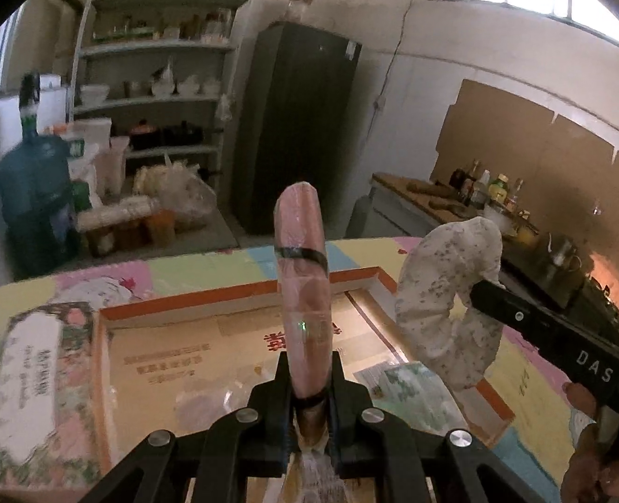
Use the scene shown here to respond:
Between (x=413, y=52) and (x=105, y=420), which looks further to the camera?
(x=413, y=52)

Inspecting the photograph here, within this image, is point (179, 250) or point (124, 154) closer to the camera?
point (179, 250)

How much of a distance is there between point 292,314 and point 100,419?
15.2cm

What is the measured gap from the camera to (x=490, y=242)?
15.1cm

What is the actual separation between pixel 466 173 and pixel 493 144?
8.81 inches

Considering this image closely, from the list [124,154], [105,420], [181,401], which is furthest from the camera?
[124,154]

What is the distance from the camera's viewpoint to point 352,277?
316 millimetres

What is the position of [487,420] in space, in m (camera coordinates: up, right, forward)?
(-0.149, 0.166, 0.190)

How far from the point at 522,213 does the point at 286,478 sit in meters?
1.40

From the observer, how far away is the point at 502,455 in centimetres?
16.4

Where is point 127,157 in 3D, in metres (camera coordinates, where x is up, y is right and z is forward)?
(0.587, -1.057, 1.370)

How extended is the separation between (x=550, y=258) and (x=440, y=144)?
0.85 m

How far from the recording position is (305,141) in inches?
70.44

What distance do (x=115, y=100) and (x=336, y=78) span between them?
1357mm

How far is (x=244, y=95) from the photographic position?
1.80m

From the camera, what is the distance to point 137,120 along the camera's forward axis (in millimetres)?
1504

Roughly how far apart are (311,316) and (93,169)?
1227mm

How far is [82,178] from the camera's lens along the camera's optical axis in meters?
0.82

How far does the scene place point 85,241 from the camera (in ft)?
2.28

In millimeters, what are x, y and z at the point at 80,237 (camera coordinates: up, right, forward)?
(70, -712, 679)

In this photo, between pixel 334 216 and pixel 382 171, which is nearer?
pixel 382 171

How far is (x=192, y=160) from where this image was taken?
1.73m

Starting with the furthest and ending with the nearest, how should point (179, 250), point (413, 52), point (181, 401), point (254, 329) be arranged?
point (413, 52)
point (179, 250)
point (254, 329)
point (181, 401)
